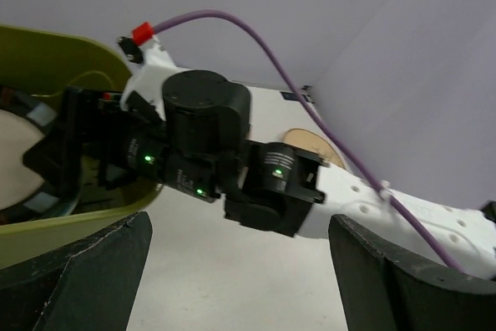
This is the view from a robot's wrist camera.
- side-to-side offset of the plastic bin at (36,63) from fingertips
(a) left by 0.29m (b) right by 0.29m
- (a)
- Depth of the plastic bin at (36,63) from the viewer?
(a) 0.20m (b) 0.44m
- (b)
